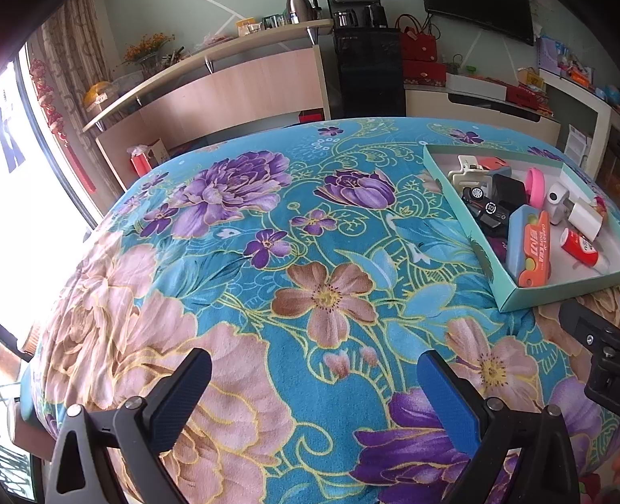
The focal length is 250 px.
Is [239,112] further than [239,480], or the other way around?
[239,112]

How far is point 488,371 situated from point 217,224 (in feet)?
0.958

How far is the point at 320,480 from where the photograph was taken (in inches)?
3.60

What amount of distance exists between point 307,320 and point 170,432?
0.120 meters

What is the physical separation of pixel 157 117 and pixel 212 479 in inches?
72.45

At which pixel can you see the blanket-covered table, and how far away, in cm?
[268,236], 23.5 cm

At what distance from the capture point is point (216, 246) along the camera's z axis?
24.1cm

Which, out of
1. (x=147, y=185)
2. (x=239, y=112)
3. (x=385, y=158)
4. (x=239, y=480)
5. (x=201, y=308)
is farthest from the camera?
(x=239, y=112)

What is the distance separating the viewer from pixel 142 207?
35.9 centimetres

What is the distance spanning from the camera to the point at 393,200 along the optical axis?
25.0cm

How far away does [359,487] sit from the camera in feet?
0.277

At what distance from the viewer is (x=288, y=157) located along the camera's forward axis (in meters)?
0.355

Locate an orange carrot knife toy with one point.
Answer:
[534, 252]

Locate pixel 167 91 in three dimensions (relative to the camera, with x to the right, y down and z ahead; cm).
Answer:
(-101.1, -118.5, 128.5)

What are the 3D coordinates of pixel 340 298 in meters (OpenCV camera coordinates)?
(0.022, 0.033, 0.175)

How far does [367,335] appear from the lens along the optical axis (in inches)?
5.92

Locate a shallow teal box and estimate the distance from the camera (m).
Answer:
(521, 298), 0.124 m

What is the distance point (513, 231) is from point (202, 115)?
166.6 centimetres

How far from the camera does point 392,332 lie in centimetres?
14.9

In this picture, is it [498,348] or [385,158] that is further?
[385,158]
